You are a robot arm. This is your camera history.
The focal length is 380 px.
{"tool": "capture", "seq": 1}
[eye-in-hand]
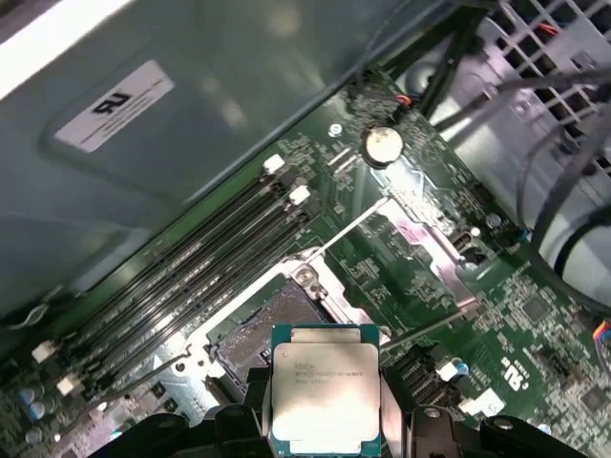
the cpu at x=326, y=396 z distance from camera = 15.1 centimetres
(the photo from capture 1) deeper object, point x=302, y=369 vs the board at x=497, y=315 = The board at x=497, y=315
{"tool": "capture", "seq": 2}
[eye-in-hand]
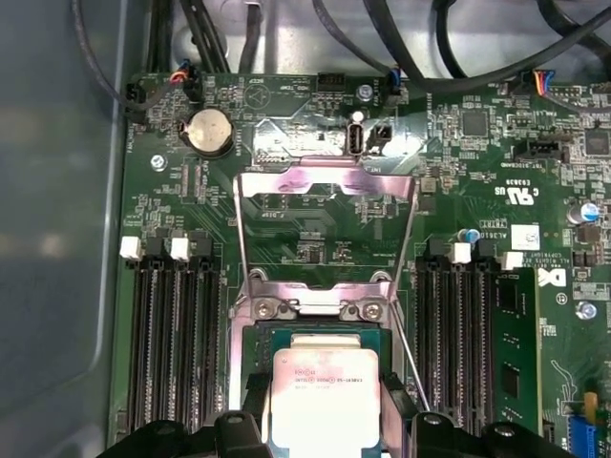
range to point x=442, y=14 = 18.7 centimetres
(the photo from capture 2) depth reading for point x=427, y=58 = 19.3 centimetres
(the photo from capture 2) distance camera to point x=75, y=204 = 14.2 centimetres
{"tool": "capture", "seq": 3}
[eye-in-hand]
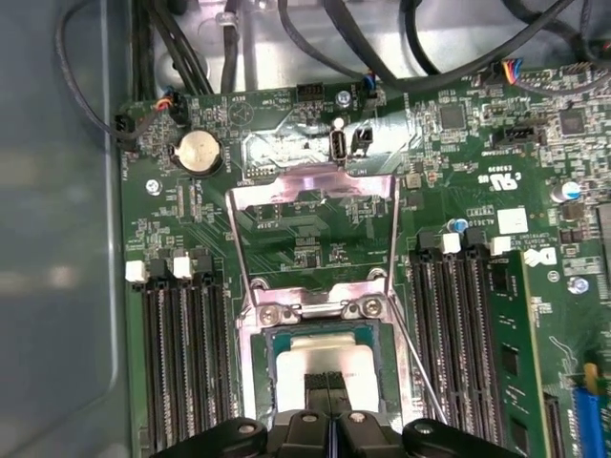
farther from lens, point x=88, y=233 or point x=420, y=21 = Point x=420, y=21
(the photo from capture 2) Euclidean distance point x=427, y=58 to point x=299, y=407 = 17.7 centimetres
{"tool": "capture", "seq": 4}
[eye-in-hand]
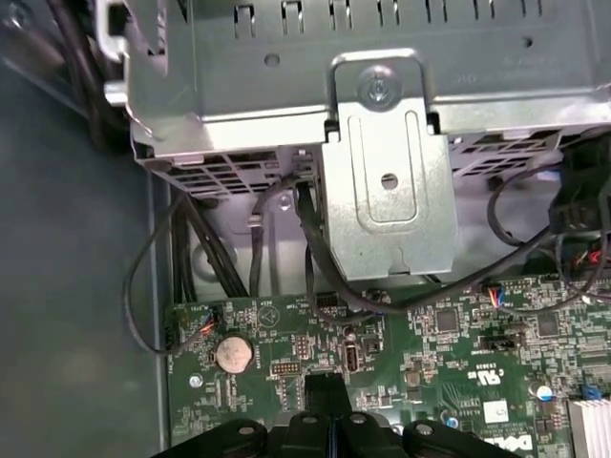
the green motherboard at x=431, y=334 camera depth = 21.7 centimetres
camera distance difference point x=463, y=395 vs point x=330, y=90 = 6.7 centimetres
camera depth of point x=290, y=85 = 14.7 centimetres
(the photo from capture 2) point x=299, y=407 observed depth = 15.0 centimetres
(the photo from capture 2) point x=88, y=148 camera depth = 15.0 centimetres
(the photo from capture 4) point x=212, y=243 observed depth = 22.9 centimetres
